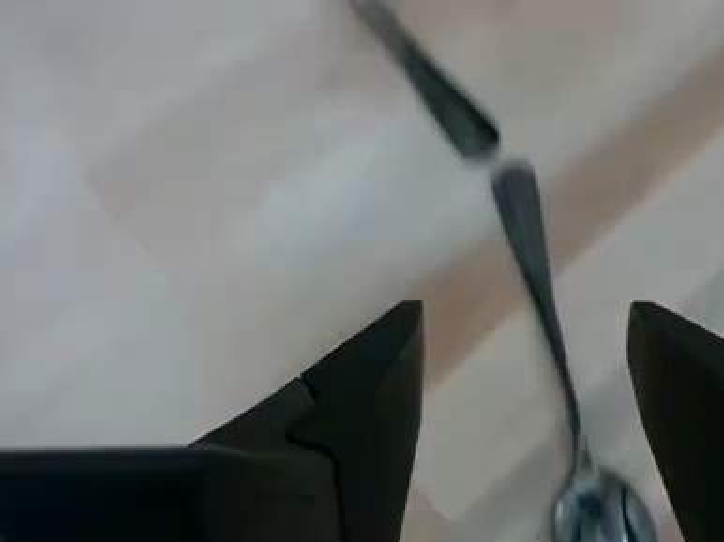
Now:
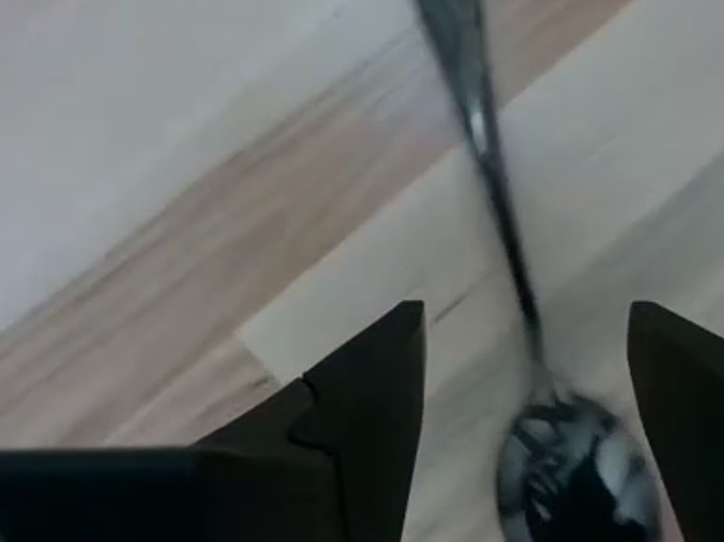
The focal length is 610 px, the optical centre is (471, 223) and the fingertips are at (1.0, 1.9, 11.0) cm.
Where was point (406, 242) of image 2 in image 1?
[491, 370]
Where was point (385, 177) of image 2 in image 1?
[479, 325]
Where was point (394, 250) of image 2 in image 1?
[484, 376]
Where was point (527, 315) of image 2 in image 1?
[572, 415]
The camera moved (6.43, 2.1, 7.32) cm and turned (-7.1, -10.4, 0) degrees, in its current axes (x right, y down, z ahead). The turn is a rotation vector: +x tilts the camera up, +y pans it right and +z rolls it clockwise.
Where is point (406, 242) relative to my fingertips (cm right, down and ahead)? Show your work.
In image 1: (491, 370)
Lens distortion: small
With the camera's turn undone = (491, 370) rotated by (7.1, 10.4, 0) degrees = (602, 294)
Parallax in x = 602 - 406 = 196 px
Pixels from centre = 602 - 471 = 131 px
Depth = (focal length * move right - pixels from centre * move ahead) / parallax = (610 * 6.43 - 131 * 7.32) / 196 = (3922.3 - 958.92) / 196 = 2963.38 / 196 = 15.1 cm
Right of the camera = (x - centre x) * depth / focal length = (406 - 471) * 15.1 / 610 = -1.6 cm
Down from the camera = (y - centre y) * depth / focal length = (242 - 223) * 15.1 / 610 = 0.5 cm
From the fingertips = (right, down, depth) - fingertips = (-1.6, 0.5, 15.1) - (1.0, 1.9, 11.0) = (-2.6, -1.4, 4.1) cm
Would closing now pinch that exact spot? no
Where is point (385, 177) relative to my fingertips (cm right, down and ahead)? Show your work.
In image 1: (479, 325)
Lens distortion: small
With the camera's turn undone = (479, 325) rotated by (7.1, 10.4, 0) degrees = (591, 249)
Parallax in x = 591 - 385 = 206 px
Pixels from centre = 591 - 471 = 120 px
Depth = (focal length * move right - pixels from centre * move ahead) / parallax = (610 * 6.43 - 120 * 7.32) / 206 = (3922.3 - 878.4) / 206 = 3043.9 / 206 = 14.8 cm
Right of the camera = (x - centre x) * depth / focal length = (385 - 471) * 14.8 / 610 = -2.1 cm
Down from the camera = (y - centre y) * depth / focal length = (177 - 223) * 14.8 / 610 = -1.1 cm
From the fingertips = (right, down, depth) - fingertips = (-2.1, -1.1, 14.8) - (1.0, 1.9, 11.0) = (-3.1, -3.0, 3.8) cm
Would closing now pinch that exact spot? no
